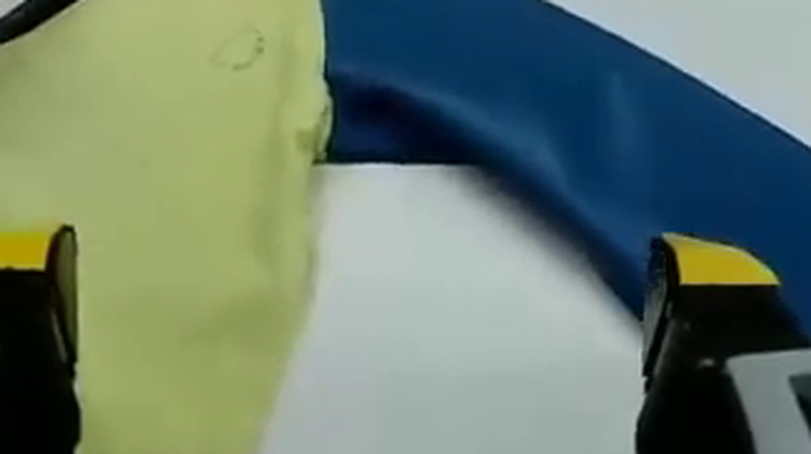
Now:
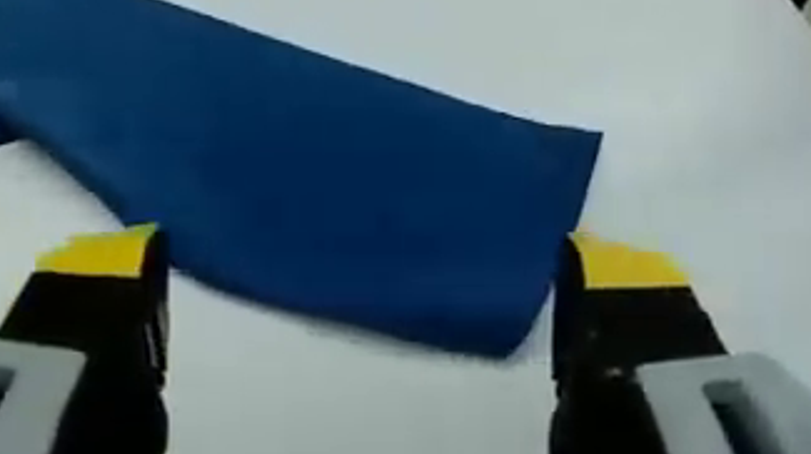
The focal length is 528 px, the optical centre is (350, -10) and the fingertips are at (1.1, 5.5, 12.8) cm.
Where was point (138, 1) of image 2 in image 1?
[554, 13]
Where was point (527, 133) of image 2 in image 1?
out of view
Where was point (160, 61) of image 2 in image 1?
[597, 89]
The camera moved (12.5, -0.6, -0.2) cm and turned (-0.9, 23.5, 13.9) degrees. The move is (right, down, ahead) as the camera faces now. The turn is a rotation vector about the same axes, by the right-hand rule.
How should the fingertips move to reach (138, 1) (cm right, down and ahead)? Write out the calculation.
In image 1: (554, 13)
Lens distortion: too large to triangulate
Estimated depth ≈ 25.7 cm
Right of the camera ≈ -10.9 cm
Down from the camera ≈ 0.5 cm
From the fingertips = (right, down, depth) - fingertips = (-10.9, 0.5, 25.7) - (1.1, 5.5, 12.8) = (-12.0, -5.0, 12.9) cm
If I closed now, would that point be between the fingertips? no
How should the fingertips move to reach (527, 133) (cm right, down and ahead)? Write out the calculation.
In image 1: out of view, so can't triangulate
Estimated depth ≈ 17.0 cm
Right of the camera ≈ 6.1 cm
Down from the camera ≈ 4.9 cm
From the fingertips = (right, down, depth) - fingertips = (6.1, 4.9, 17.0) - (1.1, 5.5, 12.8) = (5.0, -0.6, 4.2) cm
If I closed now, would that point be between the fingertips? no
